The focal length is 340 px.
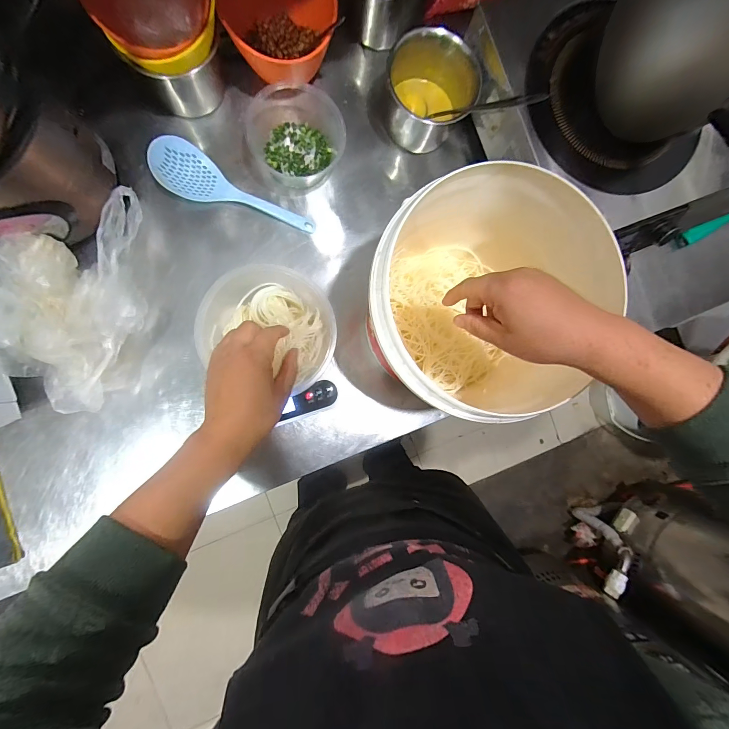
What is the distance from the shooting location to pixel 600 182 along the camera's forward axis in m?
0.52

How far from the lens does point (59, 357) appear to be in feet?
1.43

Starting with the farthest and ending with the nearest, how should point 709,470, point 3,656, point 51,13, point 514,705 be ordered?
point 51,13, point 709,470, point 3,656, point 514,705

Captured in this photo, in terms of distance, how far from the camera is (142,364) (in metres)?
0.52

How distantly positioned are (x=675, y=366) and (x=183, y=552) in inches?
16.93

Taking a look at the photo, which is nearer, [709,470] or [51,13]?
[709,470]

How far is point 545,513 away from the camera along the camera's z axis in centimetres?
144.6

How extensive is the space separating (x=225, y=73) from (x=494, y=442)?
1.37m

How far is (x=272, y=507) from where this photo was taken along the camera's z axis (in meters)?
1.29

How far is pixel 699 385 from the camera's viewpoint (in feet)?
0.84

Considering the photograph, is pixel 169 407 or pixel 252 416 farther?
pixel 169 407

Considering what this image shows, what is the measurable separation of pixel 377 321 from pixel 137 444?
429 millimetres

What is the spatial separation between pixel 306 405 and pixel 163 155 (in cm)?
42.3

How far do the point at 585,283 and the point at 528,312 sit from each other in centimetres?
19.1

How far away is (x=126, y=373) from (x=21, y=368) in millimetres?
118

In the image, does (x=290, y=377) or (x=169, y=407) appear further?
(x=169, y=407)

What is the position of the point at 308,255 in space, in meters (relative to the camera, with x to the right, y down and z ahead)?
(-0.091, -0.178, 0.563)

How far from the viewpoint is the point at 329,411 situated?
1.841ft

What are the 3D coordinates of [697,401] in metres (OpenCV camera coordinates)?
(0.247, 0.028, 0.255)

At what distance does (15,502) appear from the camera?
0.49 m

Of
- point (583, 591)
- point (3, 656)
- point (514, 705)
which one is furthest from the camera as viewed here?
point (583, 591)

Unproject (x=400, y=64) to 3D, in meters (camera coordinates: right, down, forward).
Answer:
(0.055, -0.462, 0.530)

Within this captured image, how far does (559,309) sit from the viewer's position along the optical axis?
0.925ft
